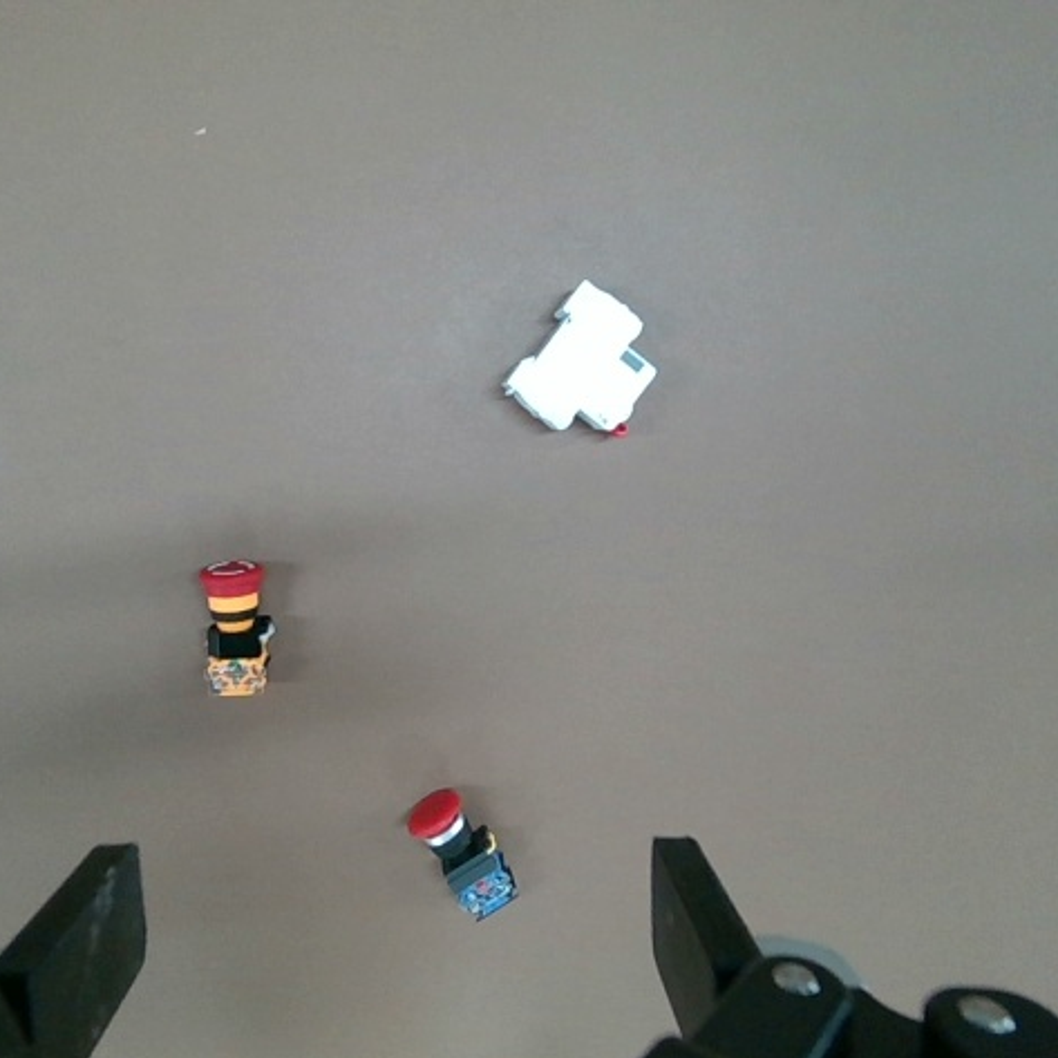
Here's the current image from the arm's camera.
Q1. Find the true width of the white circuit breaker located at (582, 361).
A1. About 6.3 cm

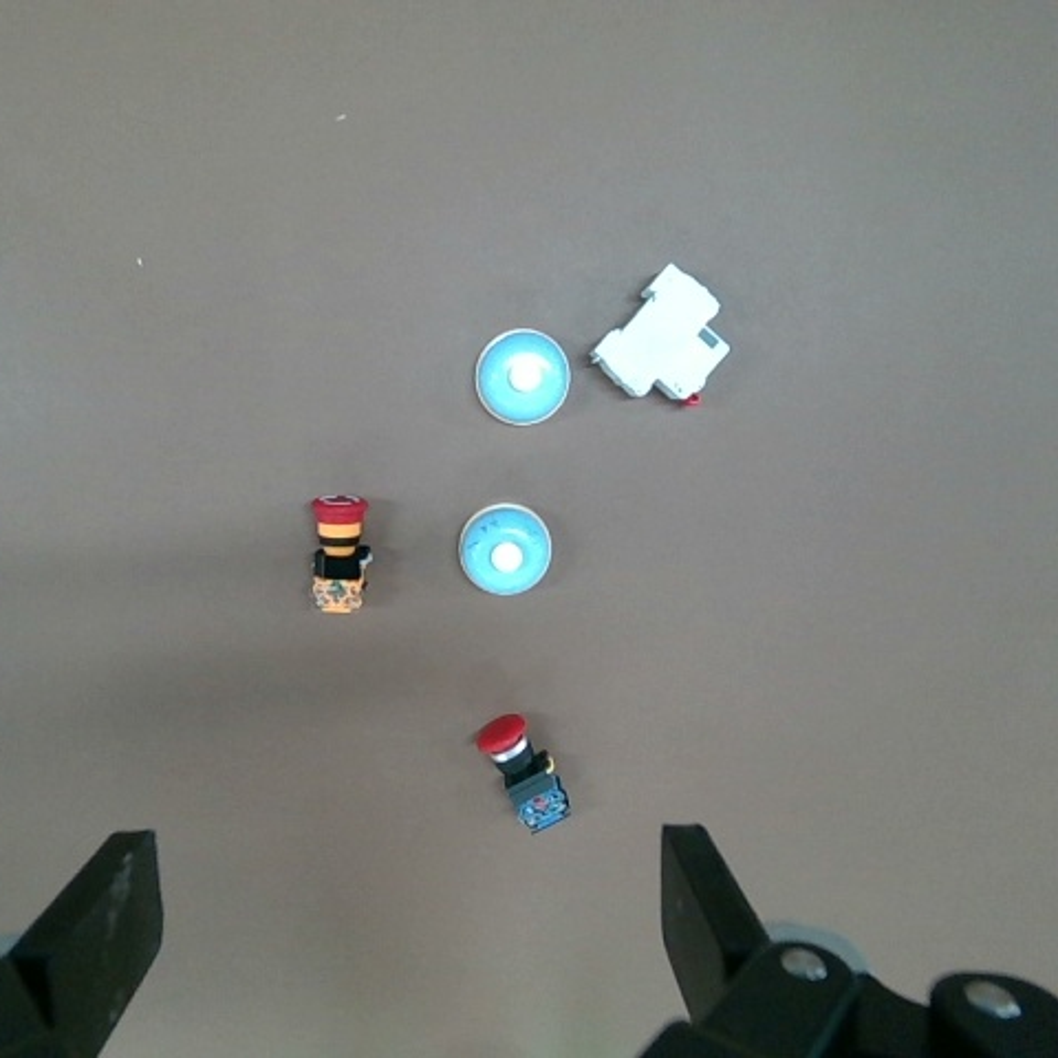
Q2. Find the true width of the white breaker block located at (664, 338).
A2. About 8.1 cm

